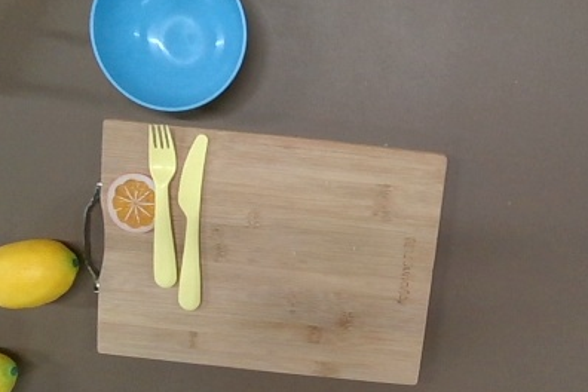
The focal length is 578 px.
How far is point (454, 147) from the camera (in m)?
0.567
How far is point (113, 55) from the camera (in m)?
0.511
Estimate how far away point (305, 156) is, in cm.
55.6
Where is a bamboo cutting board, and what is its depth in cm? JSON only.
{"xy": [268, 248], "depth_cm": 57.0}
